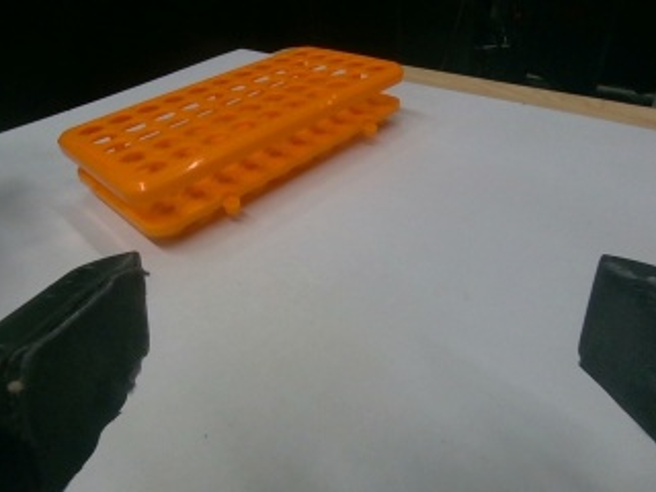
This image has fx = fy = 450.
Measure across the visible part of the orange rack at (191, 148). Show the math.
Real size ≈ 22.6 cm
Opposite edges: (94, 191), (386, 87)
Size in the image = √((386 − 94)² + (191 − 87)²) = 310 px
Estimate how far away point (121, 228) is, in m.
0.294
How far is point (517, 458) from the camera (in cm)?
15.7
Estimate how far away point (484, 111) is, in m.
0.388
